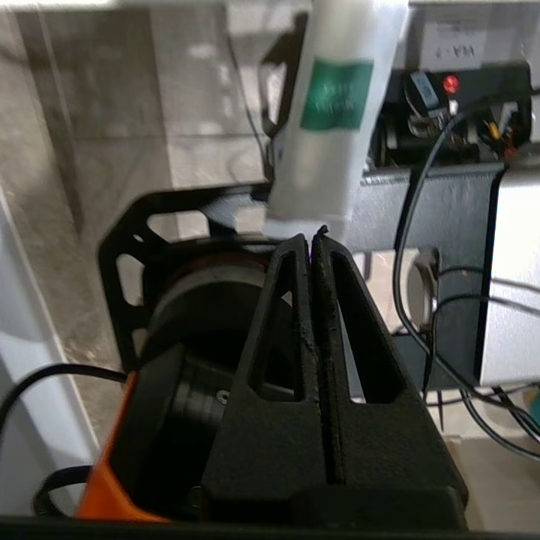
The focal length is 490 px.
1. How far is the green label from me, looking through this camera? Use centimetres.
19.5 centimetres
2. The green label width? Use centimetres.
2.4 centimetres
